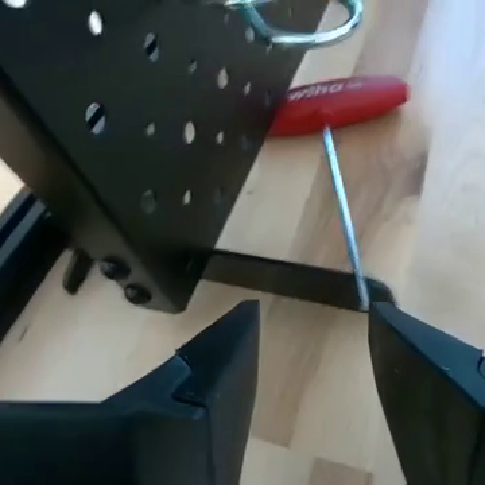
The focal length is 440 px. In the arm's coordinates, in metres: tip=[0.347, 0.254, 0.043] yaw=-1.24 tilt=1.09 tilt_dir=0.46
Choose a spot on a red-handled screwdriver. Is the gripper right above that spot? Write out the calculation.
Red-handled screwdriver: pixel (333, 100)
Spot straight below the gripper: (337, 388)
Error right in the image: about 0.013 m
Error up in the image: about 0.124 m
Image right, in the arm's axes = (cos(yaw), sin(yaw)) = (cos(-1.24), sin(-1.24)) = (0.325, -0.946)
Image up, in the arm's axes = (-sin(yaw), cos(yaw)) = (0.946, 0.325)
Move = error right * image right + error up * image up = 0.013 * (0.325, -0.946) + 0.124 * (0.946, 0.325) = (0.122, 0.028) m
New position = tip + move = (0.347, 0.254) + (0.122, 0.028) = (0.469, 0.282) m
Length of the move = sqrt(0.122^2 + 0.028^2) = 0.125 m
Lined up (within 0.02 m)? 0.125 >= 0.02, so no
